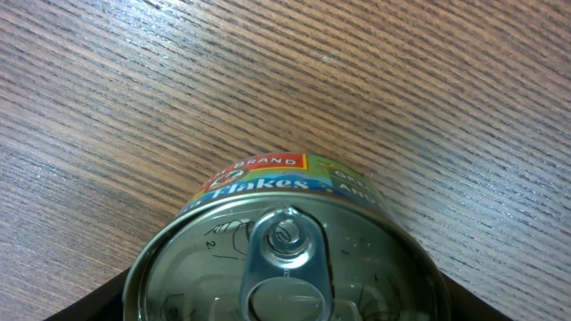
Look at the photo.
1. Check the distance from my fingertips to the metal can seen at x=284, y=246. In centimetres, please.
It's 3.8 cm.
